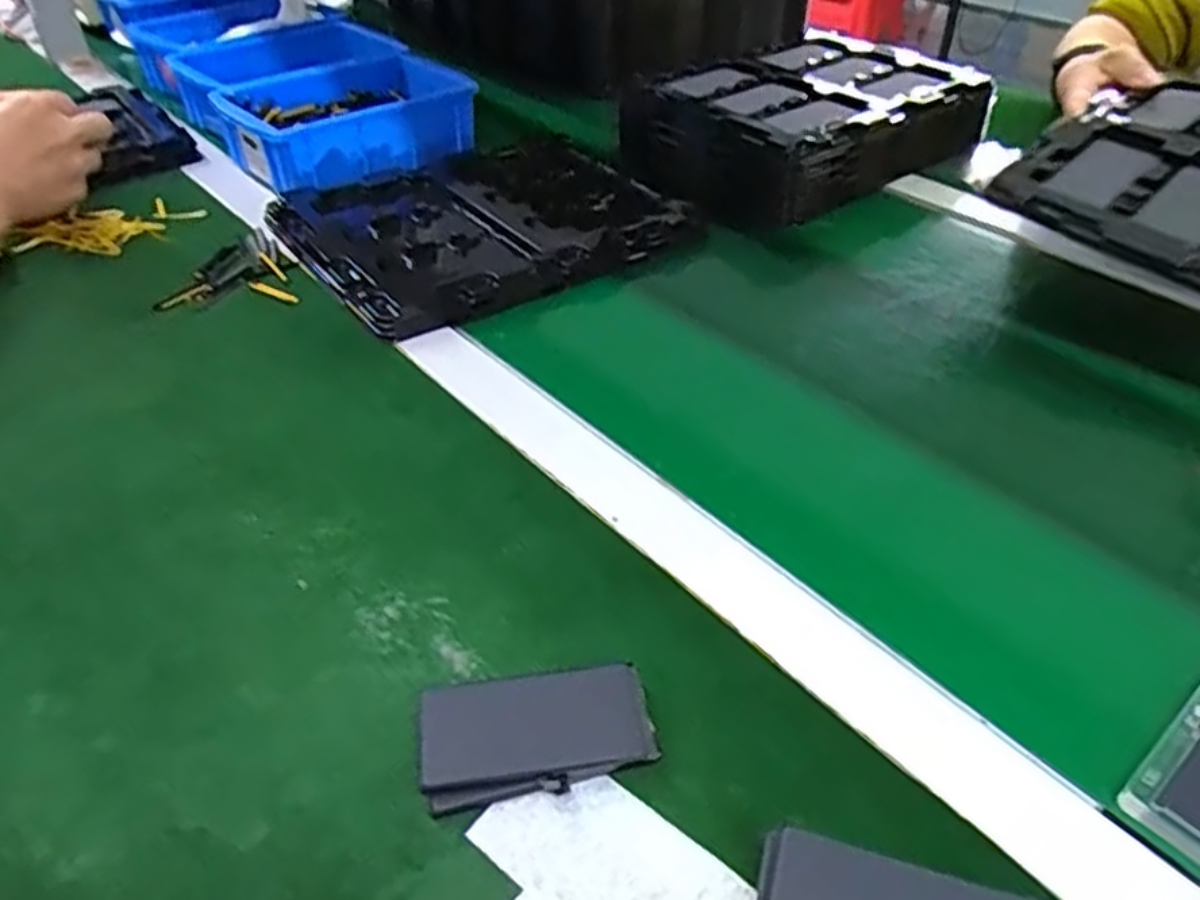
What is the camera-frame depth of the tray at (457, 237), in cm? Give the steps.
Edges: (265, 212), (703, 228)
Real size across the line of sight ≈ 33.8 cm
Size in the image = √((703 - 265)² + (228 - 212)²) = 438 px
Focal length ≈ 870 px
Distance = focal length × real size / size in the image = 870 × 33.8 / 438 = 67.1 cm
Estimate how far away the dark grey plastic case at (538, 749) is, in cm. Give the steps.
Edges: (419, 755), (649, 710)
Real size across the line of sight ≈ 9.1 cm
Size in the image = √((649 - 419)² + (755 - 710)²) = 234 px
Distance = focal length × real size / size in the image = 870 × 9.1 / 234 = 33.8 cm
